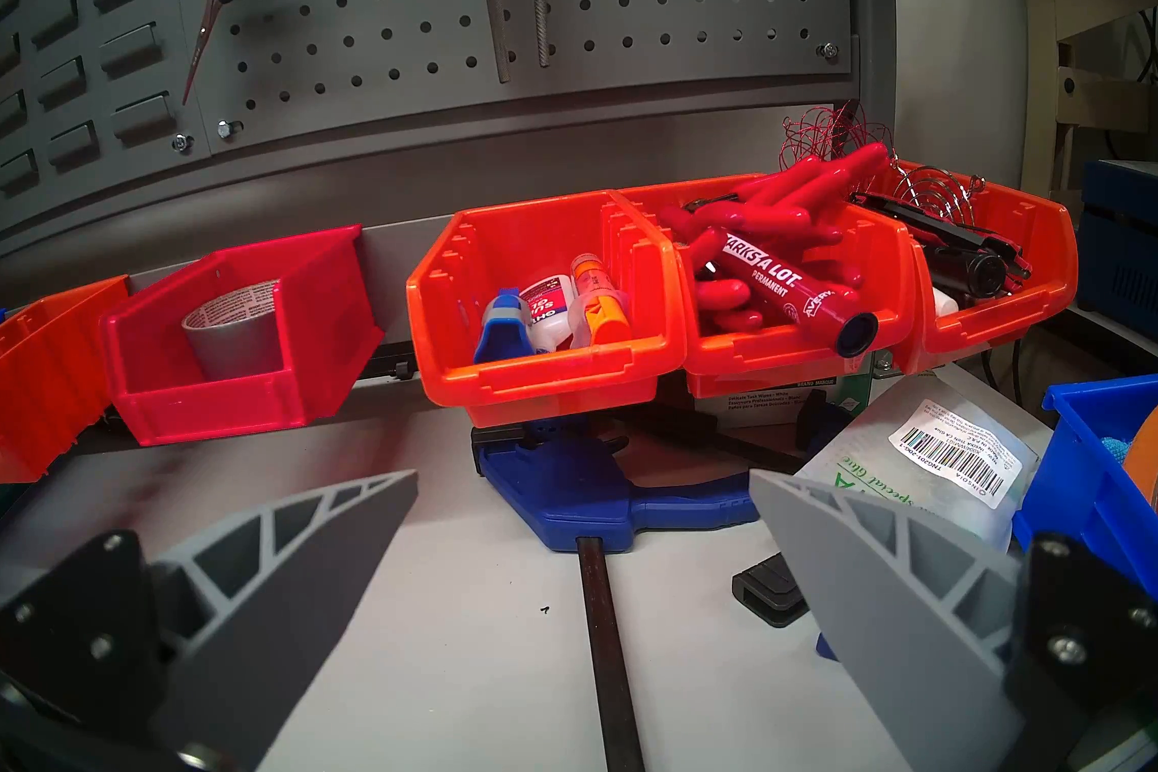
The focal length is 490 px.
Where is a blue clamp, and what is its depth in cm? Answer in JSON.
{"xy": [562, 480], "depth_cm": 27.4}
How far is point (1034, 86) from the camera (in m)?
0.43
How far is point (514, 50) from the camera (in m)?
0.30
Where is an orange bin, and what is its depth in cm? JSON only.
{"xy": [494, 248], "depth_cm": 31.9}
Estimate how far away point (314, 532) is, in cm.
7.3
